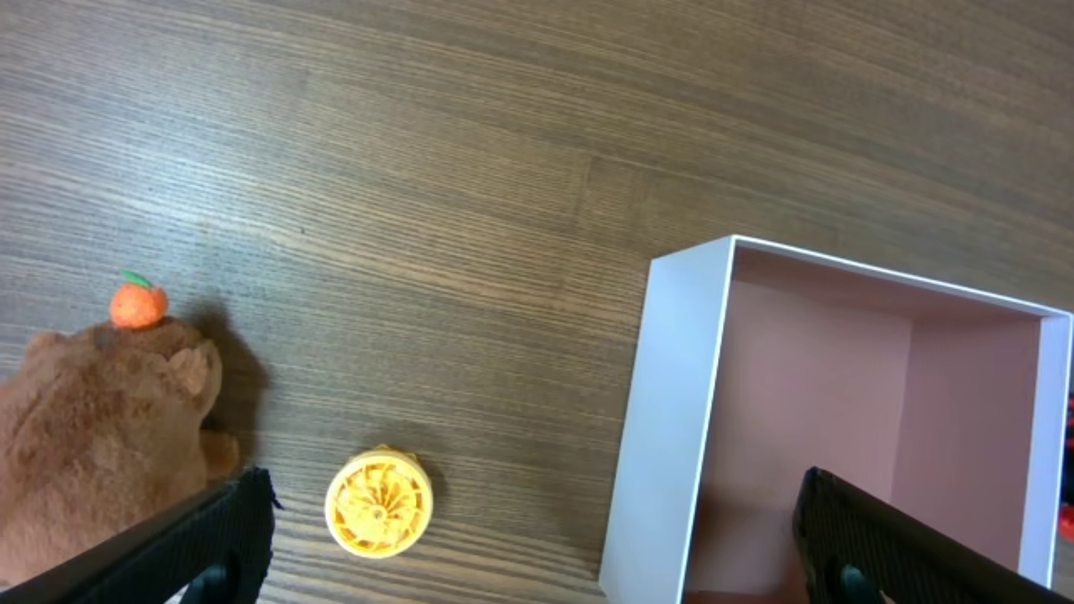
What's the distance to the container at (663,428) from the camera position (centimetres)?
26.4 cm
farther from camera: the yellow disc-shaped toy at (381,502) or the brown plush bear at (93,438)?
the yellow disc-shaped toy
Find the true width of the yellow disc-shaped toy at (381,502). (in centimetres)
5.1 cm
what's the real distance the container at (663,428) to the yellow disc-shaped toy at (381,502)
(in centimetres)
14.2 cm
